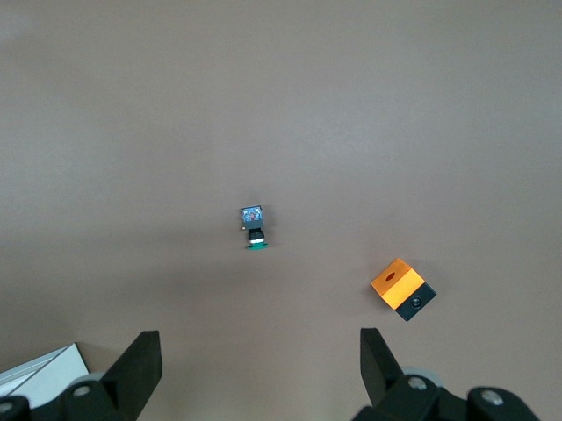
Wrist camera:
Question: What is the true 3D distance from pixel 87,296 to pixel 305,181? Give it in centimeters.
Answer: approx. 47.2cm

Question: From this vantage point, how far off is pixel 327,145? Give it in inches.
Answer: approx. 24.2in

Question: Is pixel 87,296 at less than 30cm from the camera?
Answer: no

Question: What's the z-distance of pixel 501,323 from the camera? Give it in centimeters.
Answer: approx. 65.0cm

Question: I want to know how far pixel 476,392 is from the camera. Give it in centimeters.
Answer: approx. 9.7cm

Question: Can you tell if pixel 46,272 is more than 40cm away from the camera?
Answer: yes

